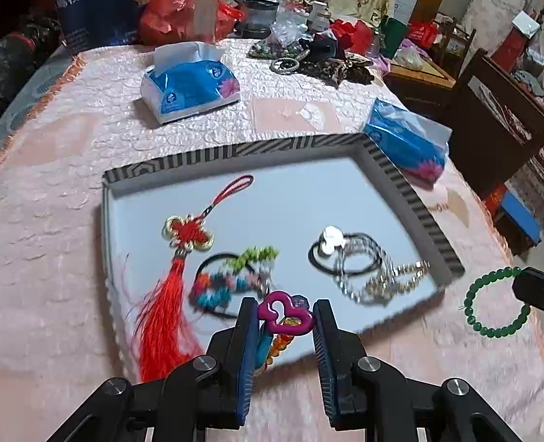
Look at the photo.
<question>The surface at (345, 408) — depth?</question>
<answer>Around 6.3 centimeters.</answer>
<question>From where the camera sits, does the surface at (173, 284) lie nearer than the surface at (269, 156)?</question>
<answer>yes</answer>
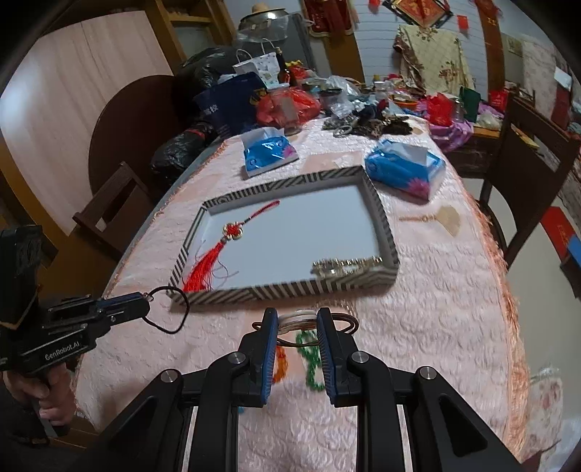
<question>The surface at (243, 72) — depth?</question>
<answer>Around 77.1 centimeters.</answer>
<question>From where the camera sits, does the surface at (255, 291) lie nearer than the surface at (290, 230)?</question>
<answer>yes</answer>
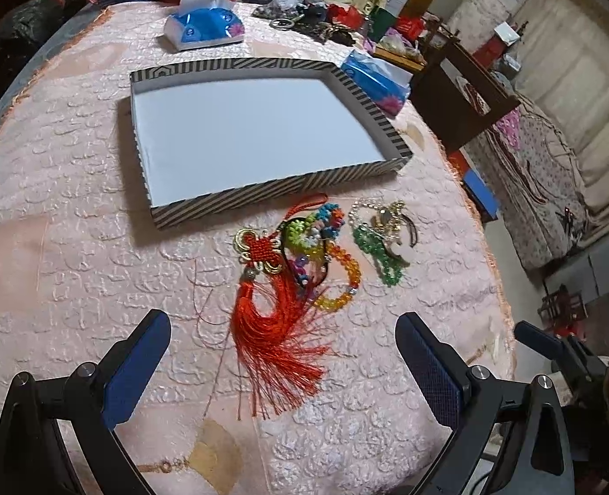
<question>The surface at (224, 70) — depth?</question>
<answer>Around 31.4 centimeters.</answer>
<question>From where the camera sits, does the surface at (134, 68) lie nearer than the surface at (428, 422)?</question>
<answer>no</answer>
